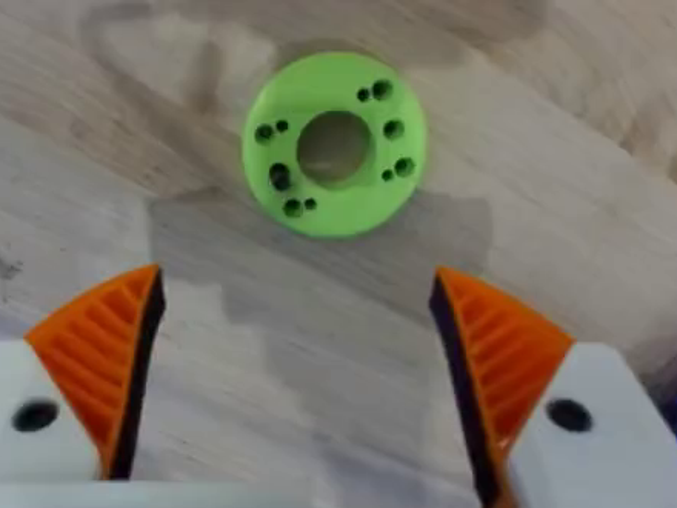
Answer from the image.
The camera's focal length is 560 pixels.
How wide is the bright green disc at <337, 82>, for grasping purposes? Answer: Around 8.8 cm, I'd say.
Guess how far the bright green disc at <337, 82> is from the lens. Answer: The bright green disc at <337, 82> sits about 26.0 cm away.
